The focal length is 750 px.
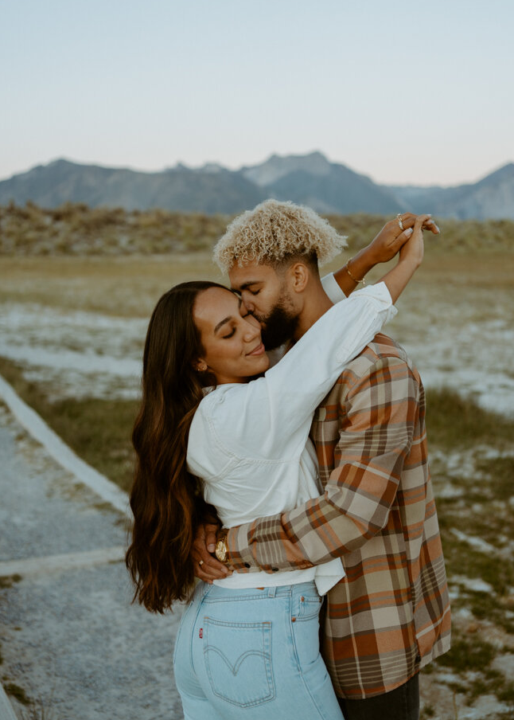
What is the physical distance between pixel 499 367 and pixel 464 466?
5.51m

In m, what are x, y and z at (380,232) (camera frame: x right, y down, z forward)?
(0.39, -0.40, 2.38)

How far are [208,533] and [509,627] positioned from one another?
3064 mm

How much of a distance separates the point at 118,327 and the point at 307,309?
47.9 ft

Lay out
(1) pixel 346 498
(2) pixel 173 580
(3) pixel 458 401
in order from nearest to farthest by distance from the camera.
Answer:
(1) pixel 346 498 < (2) pixel 173 580 < (3) pixel 458 401

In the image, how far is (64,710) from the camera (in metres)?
3.23

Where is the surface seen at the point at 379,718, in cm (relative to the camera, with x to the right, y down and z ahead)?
(29, 85, 178)

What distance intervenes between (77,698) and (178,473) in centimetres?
199

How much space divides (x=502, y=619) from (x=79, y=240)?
93.3 ft

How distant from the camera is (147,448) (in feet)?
6.27

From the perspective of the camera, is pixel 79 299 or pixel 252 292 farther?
pixel 79 299

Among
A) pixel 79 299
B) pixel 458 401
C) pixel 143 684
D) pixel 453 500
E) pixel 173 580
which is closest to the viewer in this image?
pixel 173 580

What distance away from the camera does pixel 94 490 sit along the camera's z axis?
624 centimetres

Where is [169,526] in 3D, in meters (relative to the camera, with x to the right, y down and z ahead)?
(-0.22, 0.43, 1.92)

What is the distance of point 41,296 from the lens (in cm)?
2035

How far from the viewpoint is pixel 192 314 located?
1.91m

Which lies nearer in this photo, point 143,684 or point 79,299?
point 143,684

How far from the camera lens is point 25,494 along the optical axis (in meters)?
6.16

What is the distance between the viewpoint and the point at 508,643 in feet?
13.6

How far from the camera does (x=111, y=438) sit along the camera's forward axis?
315 inches

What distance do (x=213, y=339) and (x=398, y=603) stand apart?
784 mm

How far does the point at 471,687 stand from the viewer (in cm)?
369

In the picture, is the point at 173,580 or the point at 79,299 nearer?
the point at 173,580
